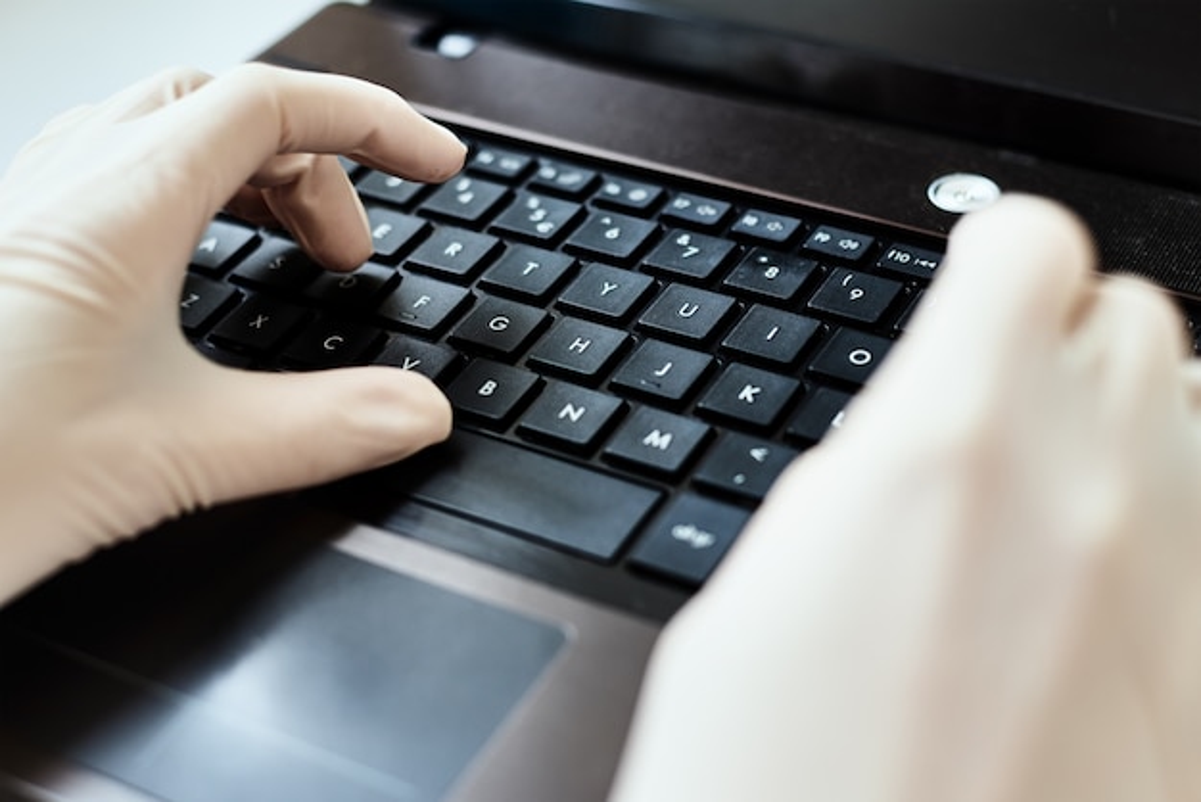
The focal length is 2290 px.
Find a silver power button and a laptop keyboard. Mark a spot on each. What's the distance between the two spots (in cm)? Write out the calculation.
Silver power button: pixel (962, 192), depth: about 51.2 cm
Laptop keyboard: pixel (584, 340), depth: about 47.2 cm
Offset in the image plane: about 9.1 cm
Depth offset = 51.2 - 47.2 = 4.0 cm
Total distance = sqrt(offset in the image plane^2 + depth offset^2) = sqrt(9.1^2 + 4.0^2) = 9.9 cm
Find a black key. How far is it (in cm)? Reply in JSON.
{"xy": [524, 494], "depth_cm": 44.3}
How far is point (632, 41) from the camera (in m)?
0.572
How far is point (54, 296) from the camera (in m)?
0.420
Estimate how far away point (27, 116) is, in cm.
61.6
